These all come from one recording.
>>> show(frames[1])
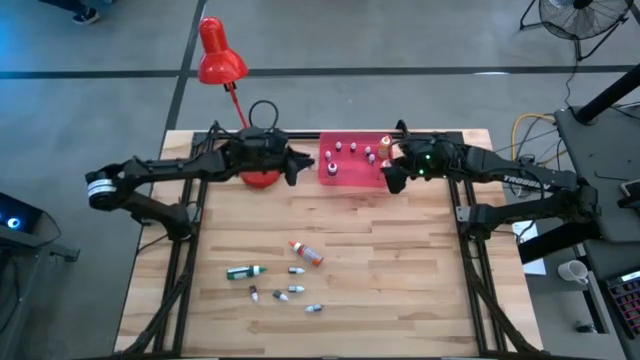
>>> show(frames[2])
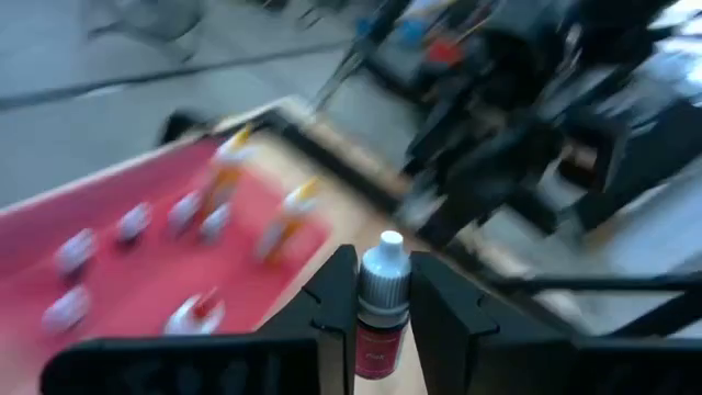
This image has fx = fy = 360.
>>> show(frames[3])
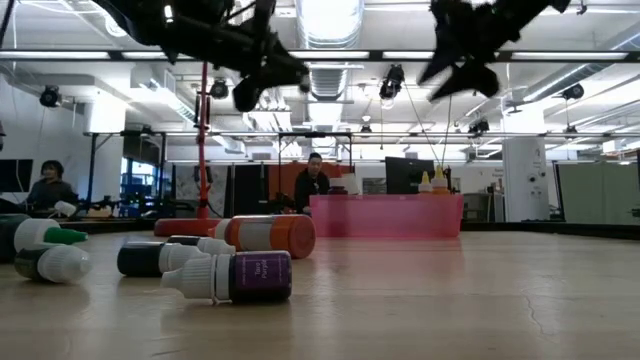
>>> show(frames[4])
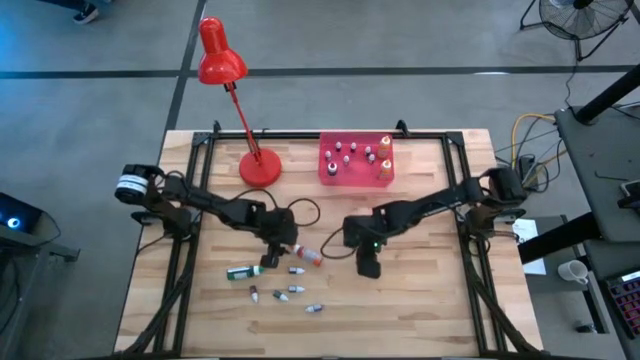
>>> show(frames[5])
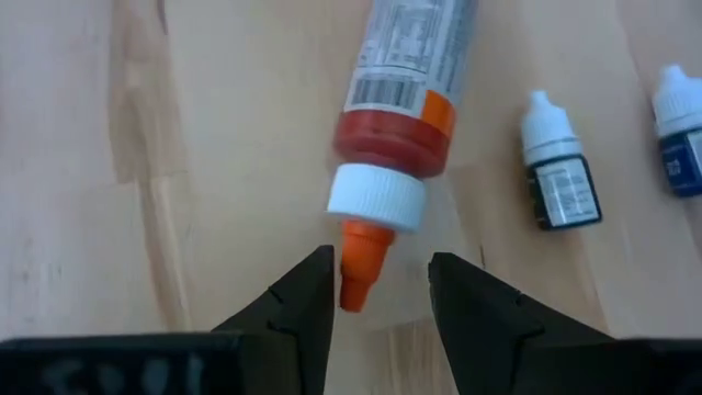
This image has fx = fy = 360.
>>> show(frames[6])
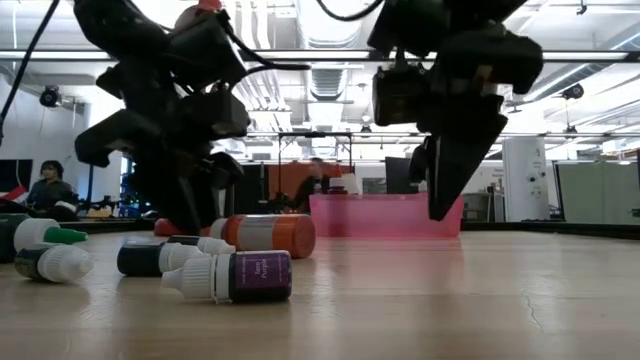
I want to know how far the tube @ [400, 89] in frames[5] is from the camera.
92 millimetres.
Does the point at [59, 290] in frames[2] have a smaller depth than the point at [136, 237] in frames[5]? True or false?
False.
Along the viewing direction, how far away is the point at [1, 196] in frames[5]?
112 millimetres.
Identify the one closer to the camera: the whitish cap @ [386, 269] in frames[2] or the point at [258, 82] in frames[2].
The whitish cap @ [386, 269] in frames[2].
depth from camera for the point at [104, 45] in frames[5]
122 millimetres.
